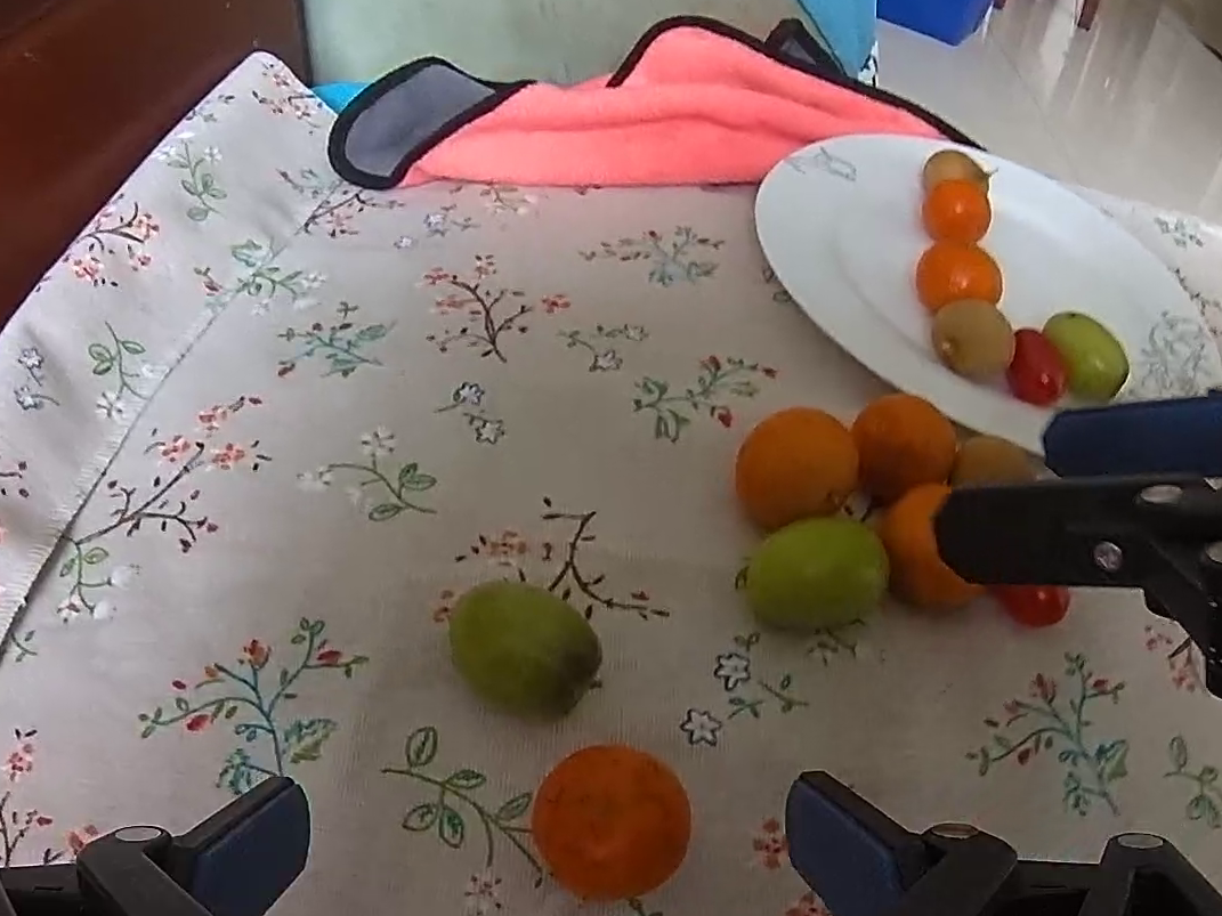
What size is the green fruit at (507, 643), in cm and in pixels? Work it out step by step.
True size ≈ 3.5 cm
Endpoints: (448, 618), (593, 680)
Size in pixels = √((593 − 448)² + (680 − 618)²) = 158 px
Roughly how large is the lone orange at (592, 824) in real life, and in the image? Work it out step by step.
True size ≈ 3.2 cm
Endpoints: (532, 832), (691, 812)
Size in pixels = √((691 − 532)² + (832 − 812)²) = 160 px
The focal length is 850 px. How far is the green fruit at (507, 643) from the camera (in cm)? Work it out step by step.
Depth = focal length × true size ÷ size in pixels = 850 × 3.5 ÷ 158 = 18.8 cm
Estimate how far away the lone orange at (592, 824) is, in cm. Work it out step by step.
Depth = focal length × true size ÷ size in pixels = 850 × 3.2 ÷ 160 = 17.0 cm
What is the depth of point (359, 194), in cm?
33.8
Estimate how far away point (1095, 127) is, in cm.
122.1
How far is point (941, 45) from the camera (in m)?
1.364
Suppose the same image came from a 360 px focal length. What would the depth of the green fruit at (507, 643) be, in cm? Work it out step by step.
Depth = focal length × true size ÷ size in pixels = 360 × 3.5 ÷ 158 = 8.0 cm
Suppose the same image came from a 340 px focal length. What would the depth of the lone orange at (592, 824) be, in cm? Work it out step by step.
Depth = focal length × true size ÷ size in pixels = 340 × 3.2 ÷ 160 = 6.8 cm
